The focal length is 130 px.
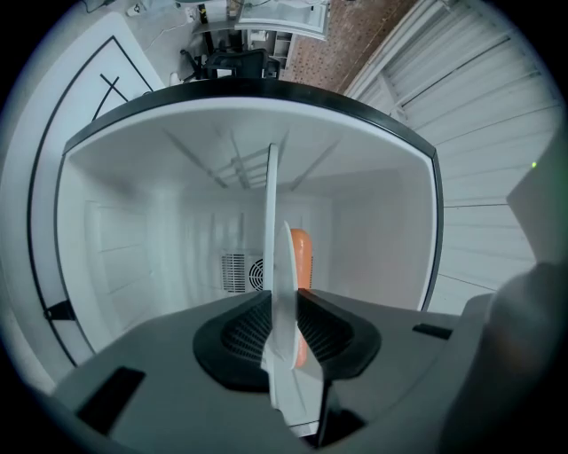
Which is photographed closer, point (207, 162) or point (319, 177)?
point (207, 162)

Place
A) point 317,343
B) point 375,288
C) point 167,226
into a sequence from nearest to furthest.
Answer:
point 317,343, point 375,288, point 167,226

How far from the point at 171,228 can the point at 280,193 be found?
0.241 m

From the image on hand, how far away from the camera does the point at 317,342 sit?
0.227 ft

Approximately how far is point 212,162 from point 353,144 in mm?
144

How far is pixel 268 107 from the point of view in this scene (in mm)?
66

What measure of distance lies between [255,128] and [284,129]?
2.2 centimetres

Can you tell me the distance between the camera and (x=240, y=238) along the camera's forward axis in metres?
0.258

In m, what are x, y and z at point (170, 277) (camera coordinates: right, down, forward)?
(-0.257, 0.114, 0.235)

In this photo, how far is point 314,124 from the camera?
7.8 cm

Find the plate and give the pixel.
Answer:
(284, 293)

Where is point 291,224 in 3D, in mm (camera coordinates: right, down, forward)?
(12, -3, 271)

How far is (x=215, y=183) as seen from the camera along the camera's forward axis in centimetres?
20.2

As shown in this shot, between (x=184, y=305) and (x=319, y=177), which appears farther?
(x=184, y=305)

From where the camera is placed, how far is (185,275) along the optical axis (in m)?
0.245

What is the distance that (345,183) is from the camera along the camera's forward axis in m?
0.181

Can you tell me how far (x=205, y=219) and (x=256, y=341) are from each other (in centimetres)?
24.2

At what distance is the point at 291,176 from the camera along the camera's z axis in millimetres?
172
